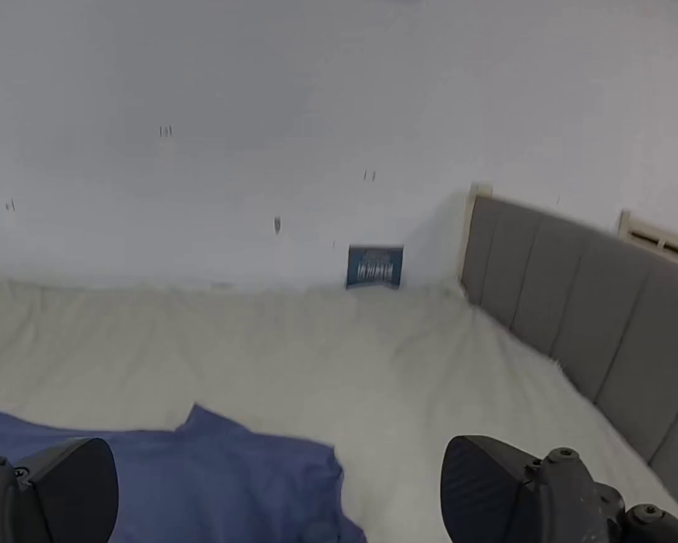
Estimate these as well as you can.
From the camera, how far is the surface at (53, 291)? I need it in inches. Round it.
Approx. 32 in
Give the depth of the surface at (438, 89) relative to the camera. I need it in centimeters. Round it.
Approx. 99 cm
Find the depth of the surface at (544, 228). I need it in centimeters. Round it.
Approx. 70 cm
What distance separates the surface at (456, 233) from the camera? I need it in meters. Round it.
Approx. 1.15 m
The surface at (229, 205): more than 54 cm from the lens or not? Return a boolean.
True
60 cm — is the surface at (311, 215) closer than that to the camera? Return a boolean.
False
